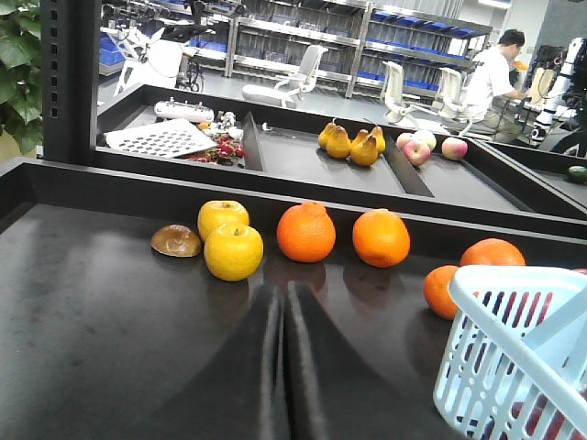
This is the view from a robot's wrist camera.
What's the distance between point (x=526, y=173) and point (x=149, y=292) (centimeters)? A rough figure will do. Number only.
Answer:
111
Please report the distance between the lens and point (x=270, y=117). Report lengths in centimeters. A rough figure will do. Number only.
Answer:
151
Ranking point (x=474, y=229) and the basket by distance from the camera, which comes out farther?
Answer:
point (x=474, y=229)
